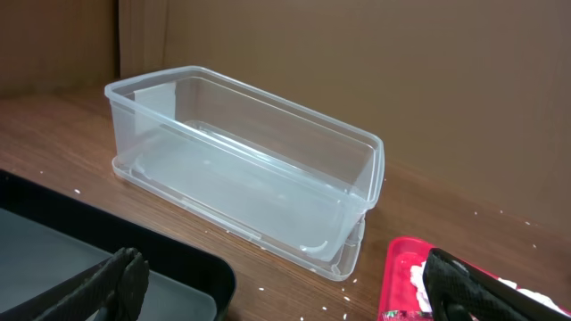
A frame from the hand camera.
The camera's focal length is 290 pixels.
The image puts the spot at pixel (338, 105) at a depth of 24 inches.
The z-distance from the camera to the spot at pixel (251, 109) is 19 inches.
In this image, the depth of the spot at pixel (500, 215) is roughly 22 inches.
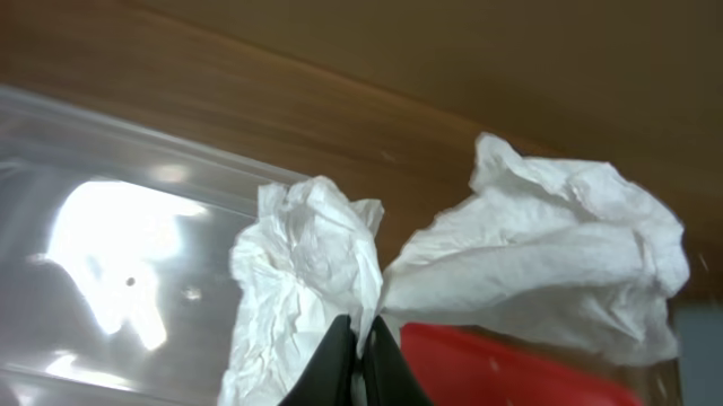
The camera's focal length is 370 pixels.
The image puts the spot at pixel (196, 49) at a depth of 16 inches.
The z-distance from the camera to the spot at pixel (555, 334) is 5 inches.
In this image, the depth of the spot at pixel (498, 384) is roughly 13 inches.
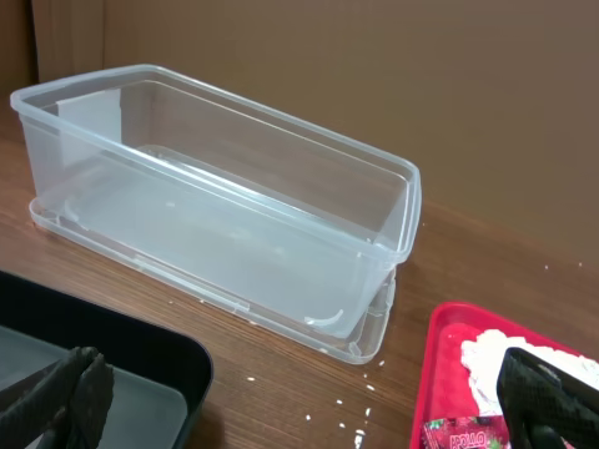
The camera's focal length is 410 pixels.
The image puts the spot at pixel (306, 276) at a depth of 12 inches.
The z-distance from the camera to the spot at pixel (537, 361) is 3 inches.
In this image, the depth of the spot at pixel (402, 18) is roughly 20 inches.
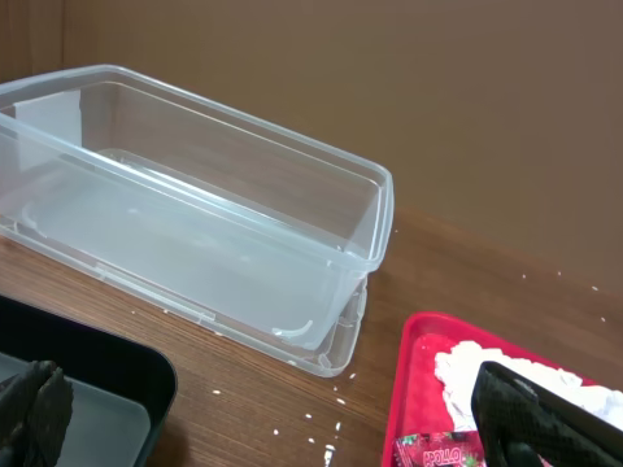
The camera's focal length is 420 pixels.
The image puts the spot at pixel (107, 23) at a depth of 23 inches.
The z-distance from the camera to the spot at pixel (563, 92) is 21 inches.
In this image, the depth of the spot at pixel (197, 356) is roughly 12 inches.
